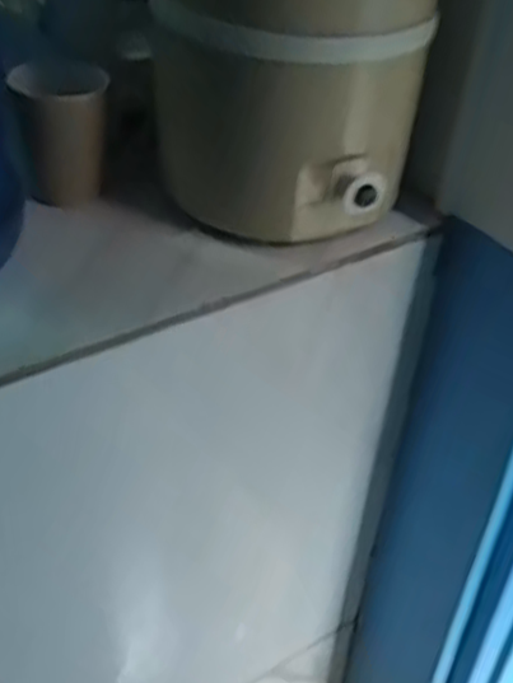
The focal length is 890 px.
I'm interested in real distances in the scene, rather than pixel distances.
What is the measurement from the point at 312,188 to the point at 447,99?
227mm

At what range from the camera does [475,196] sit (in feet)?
3.00

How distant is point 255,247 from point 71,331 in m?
0.16

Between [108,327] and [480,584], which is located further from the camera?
[480,584]

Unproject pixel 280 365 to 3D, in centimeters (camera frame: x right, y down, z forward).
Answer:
(2.2, 2.2, 80.3)

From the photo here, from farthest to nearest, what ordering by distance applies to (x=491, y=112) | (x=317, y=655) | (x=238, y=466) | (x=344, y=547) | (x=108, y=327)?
(x=317, y=655) → (x=344, y=547) → (x=238, y=466) → (x=491, y=112) → (x=108, y=327)

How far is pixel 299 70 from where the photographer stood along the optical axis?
61.5 cm

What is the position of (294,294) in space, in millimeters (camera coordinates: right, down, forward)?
(31, -38, 712)

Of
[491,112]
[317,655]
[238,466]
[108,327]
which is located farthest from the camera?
[317,655]

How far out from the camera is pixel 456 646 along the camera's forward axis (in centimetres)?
104.5

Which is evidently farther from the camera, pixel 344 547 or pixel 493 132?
pixel 344 547

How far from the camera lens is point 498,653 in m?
1.08

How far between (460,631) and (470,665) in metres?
0.07

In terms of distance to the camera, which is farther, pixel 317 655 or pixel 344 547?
pixel 317 655

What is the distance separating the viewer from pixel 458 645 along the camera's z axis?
104.5 cm

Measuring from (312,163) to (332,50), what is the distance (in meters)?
0.10

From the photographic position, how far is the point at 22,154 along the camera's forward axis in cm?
72.2

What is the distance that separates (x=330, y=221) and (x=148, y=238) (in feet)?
0.49

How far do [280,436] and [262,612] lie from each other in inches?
10.62

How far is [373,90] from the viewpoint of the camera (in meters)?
0.64

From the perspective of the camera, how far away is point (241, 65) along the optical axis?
62.8cm

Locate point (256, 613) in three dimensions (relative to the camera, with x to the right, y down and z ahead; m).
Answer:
(0.000, 0.318, 1.040)

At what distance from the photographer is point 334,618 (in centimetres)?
109.1
